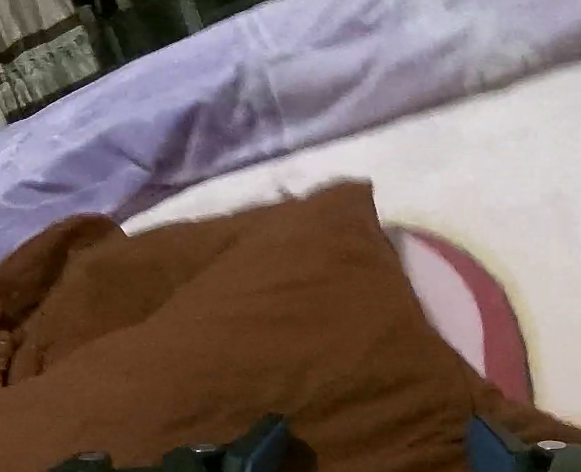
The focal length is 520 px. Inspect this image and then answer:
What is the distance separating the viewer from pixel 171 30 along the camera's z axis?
10.195 feet

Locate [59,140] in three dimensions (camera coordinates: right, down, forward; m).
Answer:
(-0.285, -0.122, 0.591)

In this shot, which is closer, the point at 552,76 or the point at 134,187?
the point at 552,76

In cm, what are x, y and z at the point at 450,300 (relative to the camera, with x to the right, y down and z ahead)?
(7.2, 2.8, 22.5)

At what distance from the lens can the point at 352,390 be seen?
0.501ft

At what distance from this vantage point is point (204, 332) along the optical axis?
194 mm

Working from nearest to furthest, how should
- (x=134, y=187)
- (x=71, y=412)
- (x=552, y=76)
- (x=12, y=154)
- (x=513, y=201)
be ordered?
(x=71, y=412) < (x=513, y=201) < (x=552, y=76) < (x=134, y=187) < (x=12, y=154)

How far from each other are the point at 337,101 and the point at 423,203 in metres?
0.17

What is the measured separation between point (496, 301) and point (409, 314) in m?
0.06

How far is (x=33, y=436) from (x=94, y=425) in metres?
0.04

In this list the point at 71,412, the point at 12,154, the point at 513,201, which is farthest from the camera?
the point at 12,154

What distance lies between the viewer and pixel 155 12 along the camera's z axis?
3.01m

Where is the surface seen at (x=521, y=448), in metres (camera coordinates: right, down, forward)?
(0.045, 0.041, 0.089)

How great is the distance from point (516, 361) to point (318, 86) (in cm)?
31.4

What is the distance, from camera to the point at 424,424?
0.14 meters

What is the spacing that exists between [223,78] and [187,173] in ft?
0.30

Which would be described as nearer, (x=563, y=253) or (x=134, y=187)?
(x=563, y=253)

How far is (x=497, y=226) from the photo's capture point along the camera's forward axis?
25.4 cm

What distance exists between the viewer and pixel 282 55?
47.2cm

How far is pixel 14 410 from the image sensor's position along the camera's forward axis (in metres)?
0.20

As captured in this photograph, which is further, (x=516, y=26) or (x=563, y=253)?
(x=516, y=26)

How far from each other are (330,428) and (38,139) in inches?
26.34

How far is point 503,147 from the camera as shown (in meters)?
0.32
